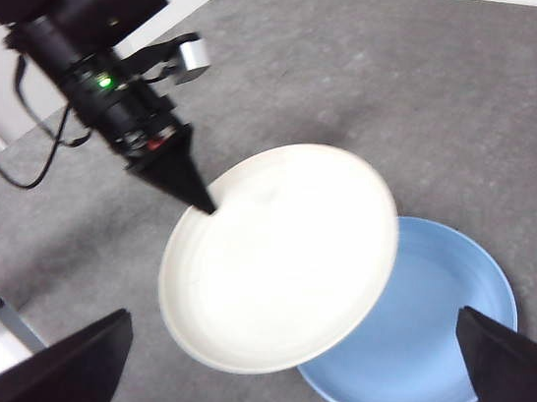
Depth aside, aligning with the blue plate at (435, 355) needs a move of 0.119 meters right and 0.175 meters down.
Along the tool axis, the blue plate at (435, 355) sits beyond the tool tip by 0.205 meters.
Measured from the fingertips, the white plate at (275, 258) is 0.232 meters away.
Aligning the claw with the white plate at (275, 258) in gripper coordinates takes 0.015 meters left and 0.088 meters down.
